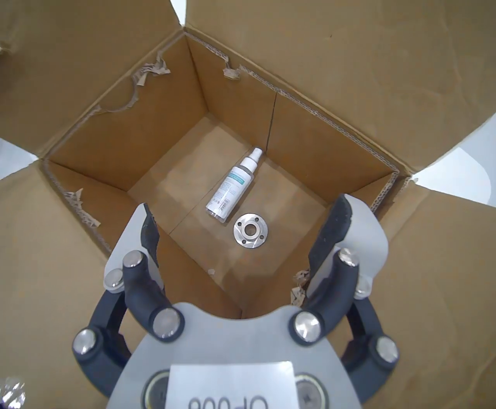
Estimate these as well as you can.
(1) What width must the gripper clear to close on the spray bottle at (232,187)?
Solution: About 39mm
(2) I need the width of the round metal flange at (250,230).
Solution: About 57mm
(3) Which has more distance from the camera: the round metal flange at (250,230) or the box at (115,115)?
Solution: The round metal flange
(4) So how long's the spray bottle at (232,187)?
Solution: About 137mm
